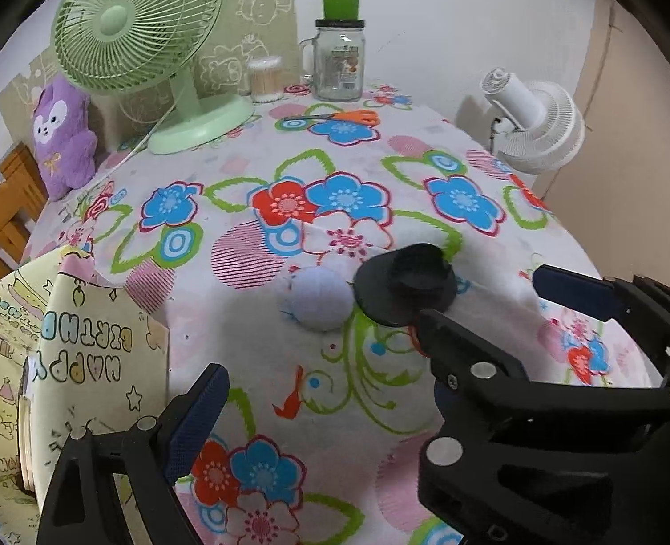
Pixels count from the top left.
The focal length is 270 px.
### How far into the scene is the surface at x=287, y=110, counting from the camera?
34.7 centimeters

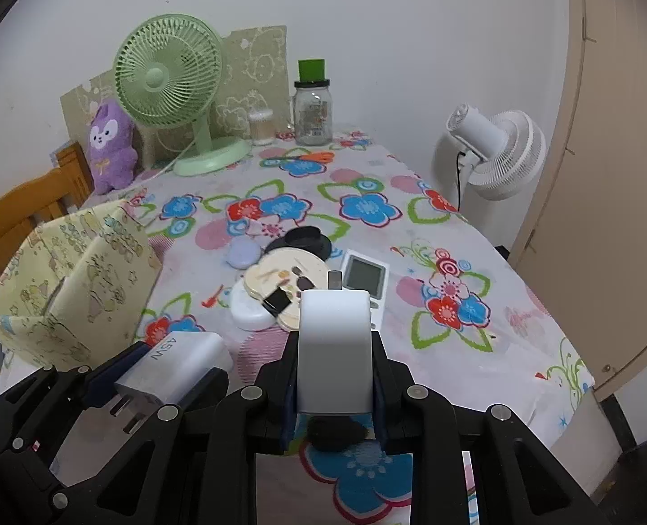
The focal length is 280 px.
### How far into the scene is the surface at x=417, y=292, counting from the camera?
24.7 centimeters

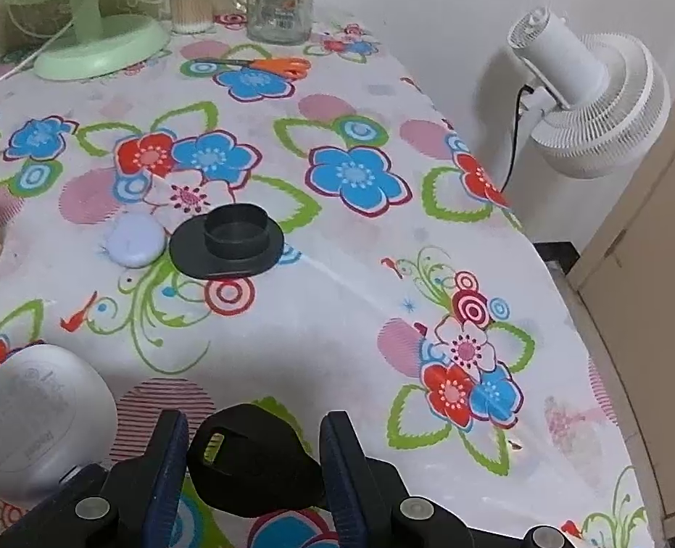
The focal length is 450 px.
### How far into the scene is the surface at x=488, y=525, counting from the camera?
19.3 centimeters

